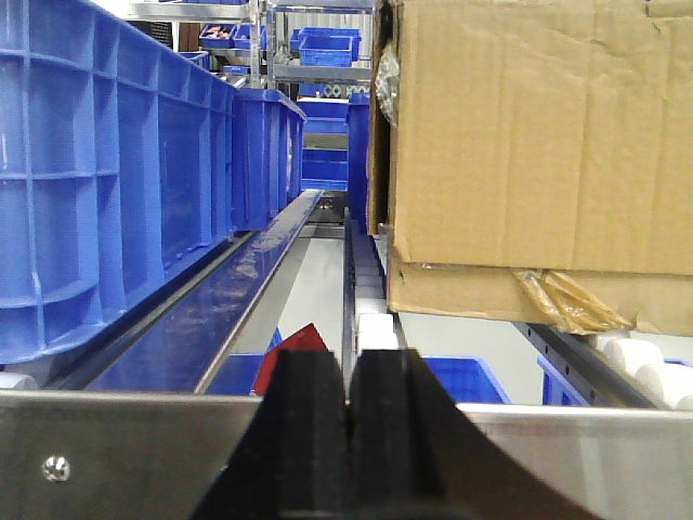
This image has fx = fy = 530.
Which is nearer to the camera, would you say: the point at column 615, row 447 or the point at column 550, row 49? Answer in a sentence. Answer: The point at column 615, row 447 is closest.
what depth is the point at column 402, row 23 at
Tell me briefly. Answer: 30.7 cm or so.
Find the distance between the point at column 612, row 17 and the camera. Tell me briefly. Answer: 29.3 cm.
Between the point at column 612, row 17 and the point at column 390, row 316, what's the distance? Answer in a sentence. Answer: They're about 21.2 cm apart.
